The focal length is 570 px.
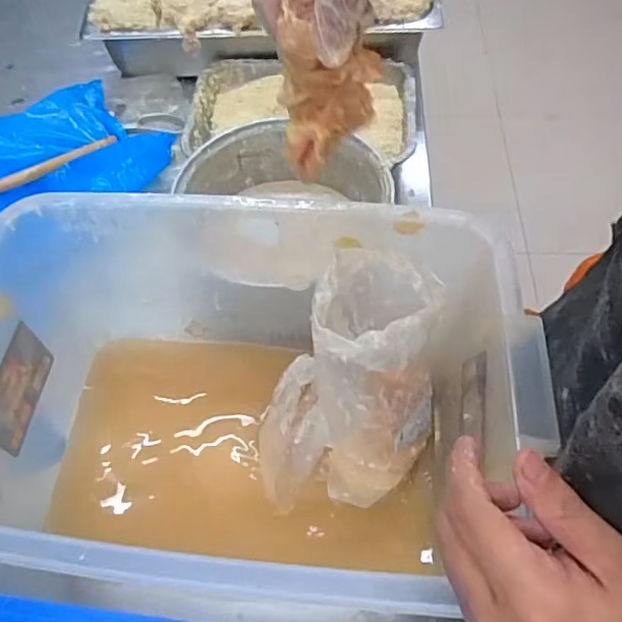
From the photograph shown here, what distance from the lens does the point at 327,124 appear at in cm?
40.6

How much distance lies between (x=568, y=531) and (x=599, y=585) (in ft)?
0.07

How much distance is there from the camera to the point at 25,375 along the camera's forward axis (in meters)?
0.49

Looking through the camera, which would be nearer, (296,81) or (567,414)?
(567,414)

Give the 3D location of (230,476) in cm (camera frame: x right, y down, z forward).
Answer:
(-8.1, 16.4, 56.7)

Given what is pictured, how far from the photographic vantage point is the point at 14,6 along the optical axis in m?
0.96

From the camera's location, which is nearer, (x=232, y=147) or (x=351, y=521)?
(x=351, y=521)

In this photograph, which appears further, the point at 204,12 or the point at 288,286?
the point at 204,12

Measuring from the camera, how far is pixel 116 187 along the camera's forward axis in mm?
725

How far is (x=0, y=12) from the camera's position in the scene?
954mm

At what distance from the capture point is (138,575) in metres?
0.32

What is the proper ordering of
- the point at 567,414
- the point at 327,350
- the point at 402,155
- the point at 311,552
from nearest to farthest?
the point at 567,414 → the point at 327,350 → the point at 311,552 → the point at 402,155

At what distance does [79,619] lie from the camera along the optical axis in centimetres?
43.2

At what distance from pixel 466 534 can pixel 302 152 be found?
0.893ft

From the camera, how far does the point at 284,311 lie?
0.57m

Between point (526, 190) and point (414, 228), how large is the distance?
69.6 cm

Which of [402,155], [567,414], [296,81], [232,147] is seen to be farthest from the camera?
[402,155]

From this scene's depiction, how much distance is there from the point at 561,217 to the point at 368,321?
728mm

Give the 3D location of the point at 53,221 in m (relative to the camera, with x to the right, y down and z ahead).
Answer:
(-0.218, -0.076, 0.470)

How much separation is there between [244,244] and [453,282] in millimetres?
175

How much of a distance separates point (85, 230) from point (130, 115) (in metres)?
0.42

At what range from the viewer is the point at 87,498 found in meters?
0.53

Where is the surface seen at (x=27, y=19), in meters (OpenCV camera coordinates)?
(-0.485, -0.499, 0.943)
